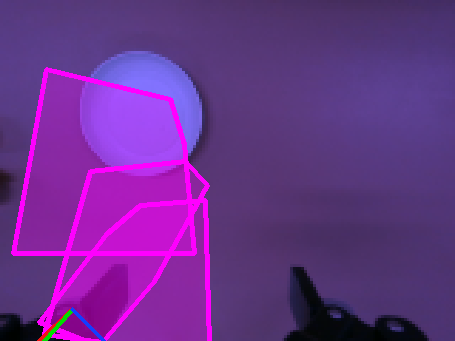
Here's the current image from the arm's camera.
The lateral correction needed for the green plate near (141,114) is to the left.
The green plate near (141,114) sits 52 centimetres from the camera.
